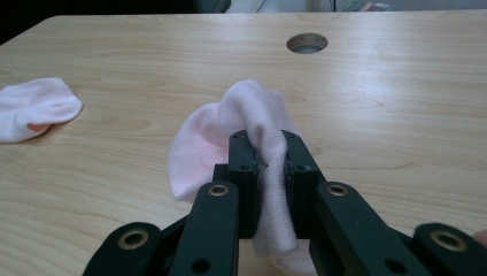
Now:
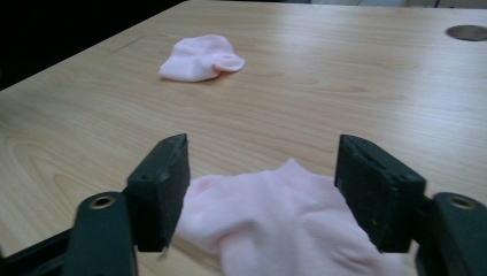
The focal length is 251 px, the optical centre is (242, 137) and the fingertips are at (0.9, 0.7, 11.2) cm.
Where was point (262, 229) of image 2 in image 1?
out of view
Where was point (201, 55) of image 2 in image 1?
[25, 107]
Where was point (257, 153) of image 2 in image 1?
[57, 239]
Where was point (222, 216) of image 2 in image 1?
out of view
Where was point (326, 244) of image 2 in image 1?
out of view
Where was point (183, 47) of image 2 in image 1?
[3, 100]
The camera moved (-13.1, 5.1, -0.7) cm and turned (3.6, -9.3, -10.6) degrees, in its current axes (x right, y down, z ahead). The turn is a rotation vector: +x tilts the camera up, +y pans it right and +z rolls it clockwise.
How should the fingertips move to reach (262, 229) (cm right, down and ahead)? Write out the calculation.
Same point in image 1: out of view, so can't triangulate
Depth by eye ~ 15.1 cm
Right of the camera = (x - centre x) * depth / focal length = (262 - 242) * 15.1 / 251 = 1.2 cm
Down from the camera = (y - centre y) * depth / focal length = (229 - 137) * 15.1 / 251 = 5.5 cm
Offset = (right, down, depth) - fingertips = (1.2, 5.5, 15.1) - (0.9, 0.7, 11.2) = (0.3, 4.8, 3.9) cm
If I closed now, would that point be between the fingertips? no
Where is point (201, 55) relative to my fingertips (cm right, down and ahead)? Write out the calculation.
Same point in image 1: (25, 107)
Lens distortion: small
Without the rotation = (25, 107) rotated by (-3.6, 9.3, 10.6) degrees = (96, 94)
Disparity in x = 96 - 201 = -105 px
Pixels from centre = 96 - 242 = -146 px
Depth = (focal length * move right - pixels from centre * move ahead) / disparity = (251 * (-13.1) - (-146) * (-0.7)) / (-105) = (-3288.1 - 102.2) / (-105) = -3390.3 / (-105) = 32.3 cm
Right of the camera = (x - centre x) * depth / focal length = (201 - 242) * 32.3 / 251 = -5.3 cm
Down from the camera = (y - centre y) * depth / focal length = (55 - 137) * 32.3 / 251 = -10.6 cm
Offset = (right, down, depth) - fingertips = (-5.3, -10.6, 32.3) - (0.9, 0.7, 11.2) = (-6.2, -11.3, 21.1) cm
If I closed now, would that point be between the fingertips? no
